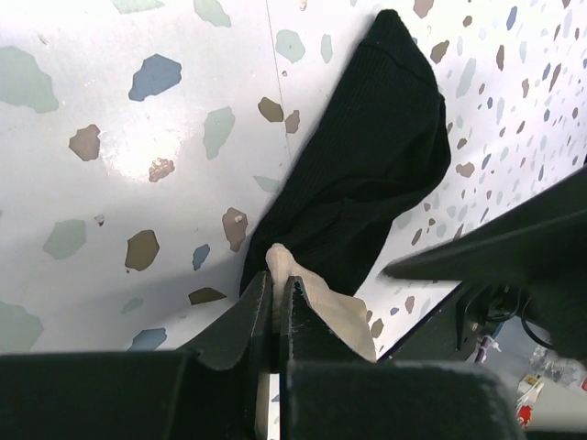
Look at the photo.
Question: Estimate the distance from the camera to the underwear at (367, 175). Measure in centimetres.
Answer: 18.5 cm

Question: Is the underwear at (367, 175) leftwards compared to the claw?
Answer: no

